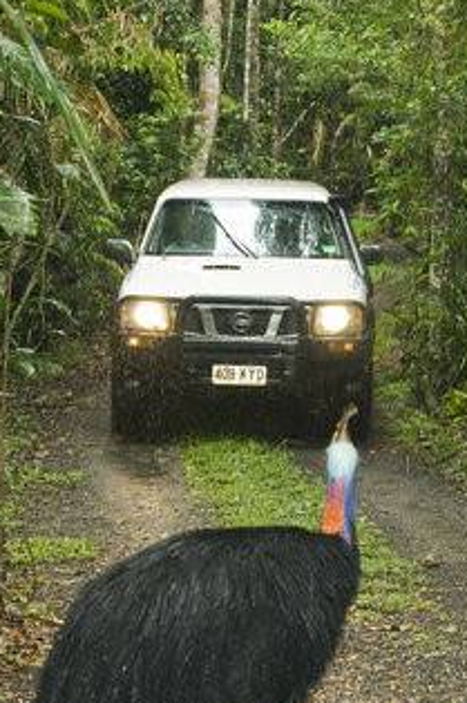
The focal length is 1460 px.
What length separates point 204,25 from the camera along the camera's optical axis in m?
15.8

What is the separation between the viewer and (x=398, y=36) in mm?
10280

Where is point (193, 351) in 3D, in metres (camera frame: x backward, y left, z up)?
(-8.84, 0.24, 0.00)

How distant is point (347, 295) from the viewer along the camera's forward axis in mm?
8981

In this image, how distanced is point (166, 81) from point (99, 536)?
339 inches

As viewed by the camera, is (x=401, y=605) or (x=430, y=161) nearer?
(x=401, y=605)

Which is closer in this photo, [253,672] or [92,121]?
[253,672]

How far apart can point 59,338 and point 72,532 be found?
632cm

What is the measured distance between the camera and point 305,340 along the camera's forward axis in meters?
8.86

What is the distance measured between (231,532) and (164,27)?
13893 millimetres

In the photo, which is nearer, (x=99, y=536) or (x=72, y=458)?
(x=99, y=536)

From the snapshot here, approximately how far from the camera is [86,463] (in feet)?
28.4

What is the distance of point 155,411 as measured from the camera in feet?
30.6

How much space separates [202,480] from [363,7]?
4139 mm

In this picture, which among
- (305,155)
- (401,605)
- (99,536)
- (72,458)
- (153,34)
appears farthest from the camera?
(305,155)

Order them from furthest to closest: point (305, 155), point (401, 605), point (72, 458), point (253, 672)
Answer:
point (305, 155), point (72, 458), point (401, 605), point (253, 672)

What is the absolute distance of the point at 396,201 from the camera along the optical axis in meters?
11.2

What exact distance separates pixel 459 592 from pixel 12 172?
2.49 meters

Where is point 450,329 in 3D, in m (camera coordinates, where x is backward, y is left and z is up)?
(-10.05, -1.50, 0.15)

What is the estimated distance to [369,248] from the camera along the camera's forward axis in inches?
389

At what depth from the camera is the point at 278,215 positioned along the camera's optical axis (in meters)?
9.88

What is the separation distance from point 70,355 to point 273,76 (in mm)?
12522

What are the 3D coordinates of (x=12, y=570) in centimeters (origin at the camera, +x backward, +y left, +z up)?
(-592, 90, -89)
